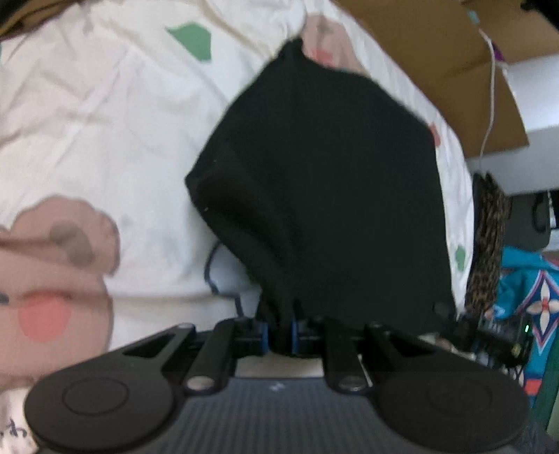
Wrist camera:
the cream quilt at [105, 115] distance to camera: 12 cm.
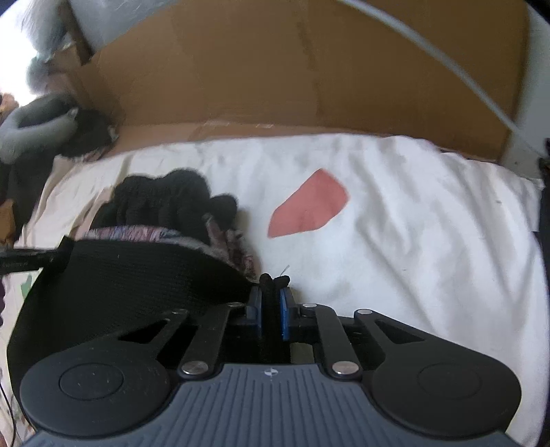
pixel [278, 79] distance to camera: 27 cm.
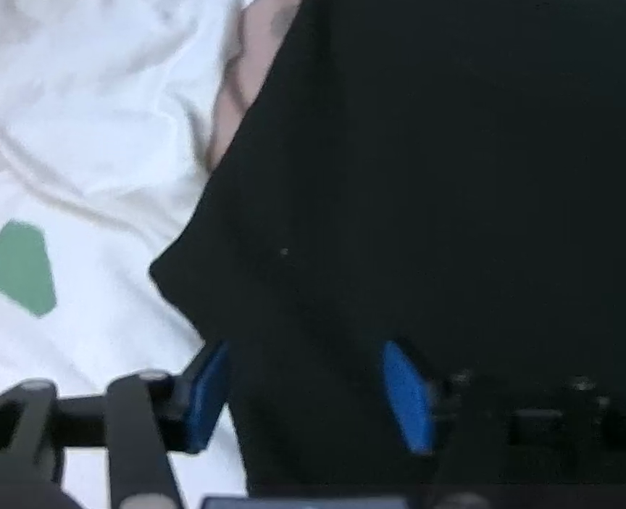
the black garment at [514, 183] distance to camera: 22 cm.
